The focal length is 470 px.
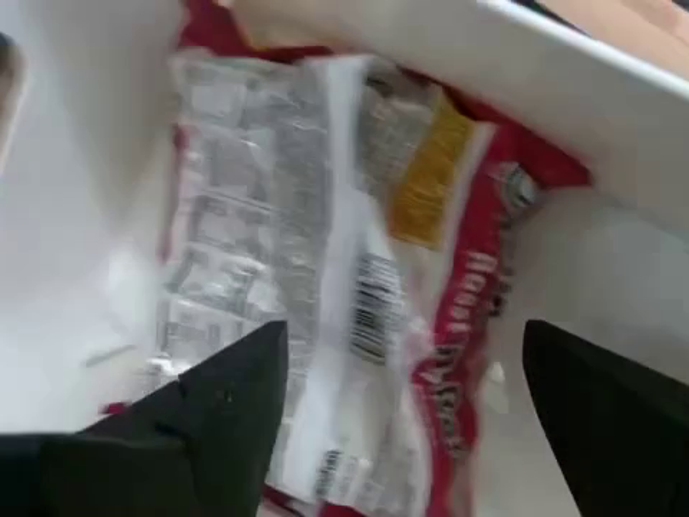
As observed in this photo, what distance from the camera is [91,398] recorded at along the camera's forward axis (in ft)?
0.59

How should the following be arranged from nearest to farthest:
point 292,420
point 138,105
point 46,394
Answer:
1. point 292,420
2. point 138,105
3. point 46,394

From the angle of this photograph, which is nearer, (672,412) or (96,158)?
(672,412)

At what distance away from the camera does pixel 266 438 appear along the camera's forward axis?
0.282 ft

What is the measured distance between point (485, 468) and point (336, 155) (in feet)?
0.34

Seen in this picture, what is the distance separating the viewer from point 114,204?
0.17 metres

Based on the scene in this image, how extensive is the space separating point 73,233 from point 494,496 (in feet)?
0.55

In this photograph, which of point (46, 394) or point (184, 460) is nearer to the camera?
point (184, 460)

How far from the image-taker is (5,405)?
7.33 inches

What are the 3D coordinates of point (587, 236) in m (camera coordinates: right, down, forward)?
(0.064, -0.006, 0.119)

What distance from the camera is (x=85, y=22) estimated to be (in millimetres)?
161

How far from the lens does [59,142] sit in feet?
0.56

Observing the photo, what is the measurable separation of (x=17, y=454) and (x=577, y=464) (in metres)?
0.09

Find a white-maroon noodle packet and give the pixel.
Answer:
(332,246)

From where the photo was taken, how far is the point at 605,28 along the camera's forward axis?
0.378ft

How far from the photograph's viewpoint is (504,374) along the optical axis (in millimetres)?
133

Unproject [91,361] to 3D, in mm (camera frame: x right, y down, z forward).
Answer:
(-95, 39, 179)

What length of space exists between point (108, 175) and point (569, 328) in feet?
0.52
